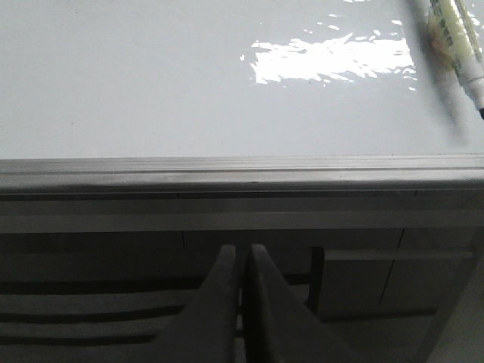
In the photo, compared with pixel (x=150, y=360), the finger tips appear higher.
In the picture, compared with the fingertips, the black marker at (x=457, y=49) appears higher.
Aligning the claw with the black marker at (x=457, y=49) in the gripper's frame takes 14 cm to the right and 6 cm up.
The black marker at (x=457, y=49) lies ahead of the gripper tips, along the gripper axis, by 15 cm.
